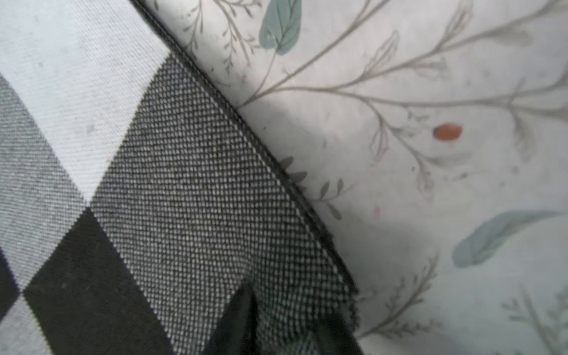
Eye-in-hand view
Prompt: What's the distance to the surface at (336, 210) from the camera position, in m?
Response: Looks like 0.098m.

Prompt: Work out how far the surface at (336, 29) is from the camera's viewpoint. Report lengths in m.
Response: It's about 0.091m away.

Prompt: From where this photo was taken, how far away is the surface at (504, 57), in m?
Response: Its depth is about 0.076m.

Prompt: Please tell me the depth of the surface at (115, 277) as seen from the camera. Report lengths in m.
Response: Somewhere near 0.120m.

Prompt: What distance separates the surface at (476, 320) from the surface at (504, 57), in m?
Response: That's roughly 0.080m.

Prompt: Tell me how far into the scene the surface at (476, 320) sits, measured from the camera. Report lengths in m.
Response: The depth is 0.086m.

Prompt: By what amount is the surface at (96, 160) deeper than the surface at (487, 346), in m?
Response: Close to 0.033m.

